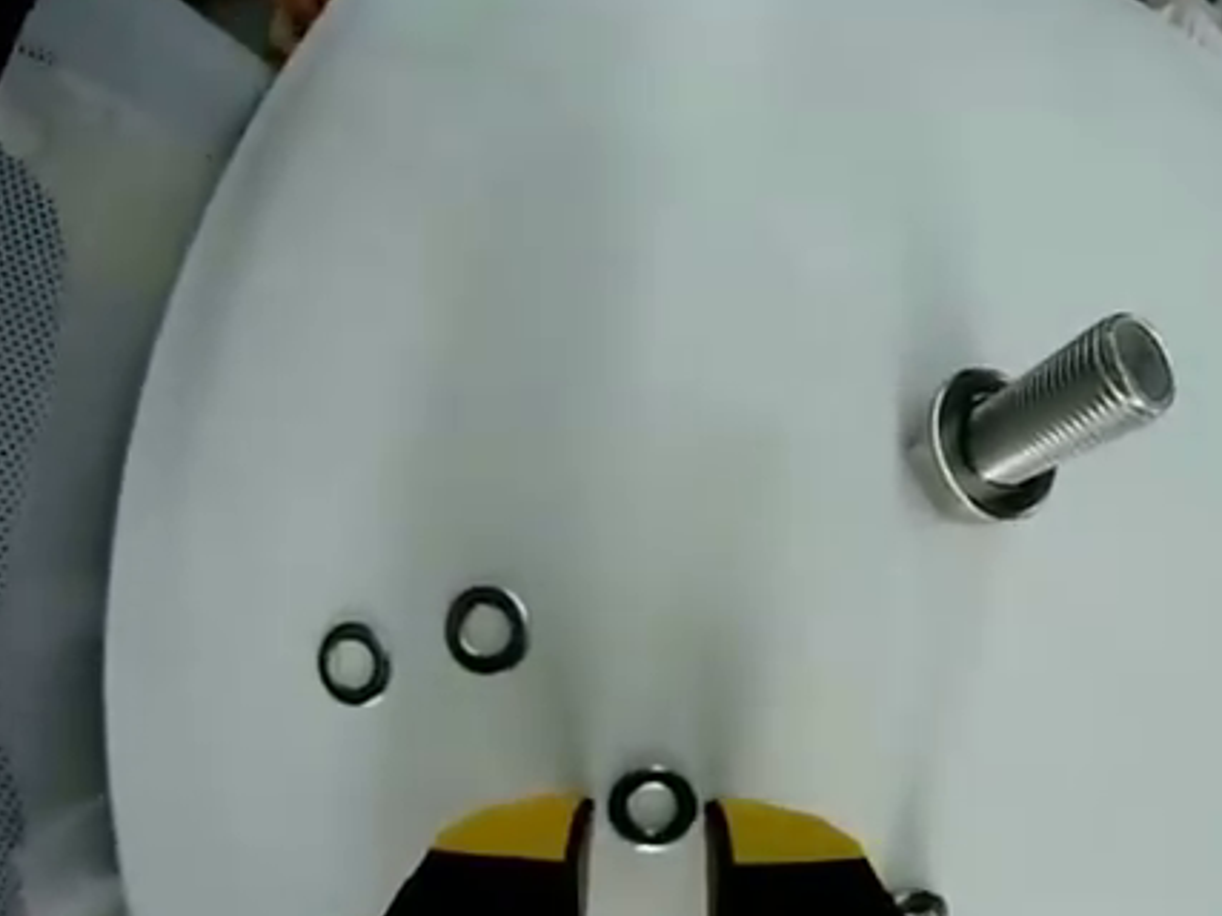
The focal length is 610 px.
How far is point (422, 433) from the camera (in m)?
0.136
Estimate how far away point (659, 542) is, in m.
0.131
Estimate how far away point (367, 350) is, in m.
0.140
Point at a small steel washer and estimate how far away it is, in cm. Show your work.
Position in the image: (482, 596)
Edge pixels: (486, 588), (486, 674)
Span in the image = 674 - 588 = 86 px
Actual span ~ 1.9 cm
Depth = focal length * actual span / span in the image = 610 * 1.9 / 86 = 13.5 cm
